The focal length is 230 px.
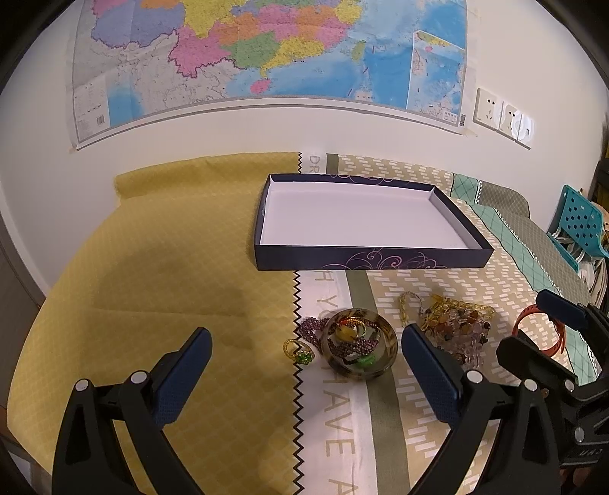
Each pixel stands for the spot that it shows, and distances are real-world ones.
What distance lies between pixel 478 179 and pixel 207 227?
1.949ft

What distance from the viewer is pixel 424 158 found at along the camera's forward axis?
0.418 metres

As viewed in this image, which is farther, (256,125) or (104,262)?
(256,125)

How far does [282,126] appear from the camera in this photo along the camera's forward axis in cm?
38.1

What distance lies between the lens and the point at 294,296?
21.1 centimetres

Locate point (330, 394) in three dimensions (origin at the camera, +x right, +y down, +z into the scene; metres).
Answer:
(0.018, 0.092, 0.145)

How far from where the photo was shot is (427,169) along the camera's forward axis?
1.371 feet

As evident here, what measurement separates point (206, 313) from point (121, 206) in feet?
1.163

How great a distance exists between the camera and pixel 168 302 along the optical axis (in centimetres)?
19.3

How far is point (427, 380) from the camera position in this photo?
0.078 metres

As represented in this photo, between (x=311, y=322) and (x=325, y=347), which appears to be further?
(x=311, y=322)

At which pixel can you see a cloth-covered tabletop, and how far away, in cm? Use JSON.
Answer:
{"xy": [152, 274], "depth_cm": 21.8}

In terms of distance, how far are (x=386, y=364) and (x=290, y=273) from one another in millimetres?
126

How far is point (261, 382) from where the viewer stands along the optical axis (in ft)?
0.488

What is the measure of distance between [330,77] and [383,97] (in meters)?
0.106

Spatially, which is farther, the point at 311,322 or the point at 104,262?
the point at 104,262

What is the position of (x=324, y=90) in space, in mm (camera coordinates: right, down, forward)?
(35, -310, 336)

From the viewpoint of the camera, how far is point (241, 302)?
20.1 cm

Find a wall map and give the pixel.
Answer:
(266,57)
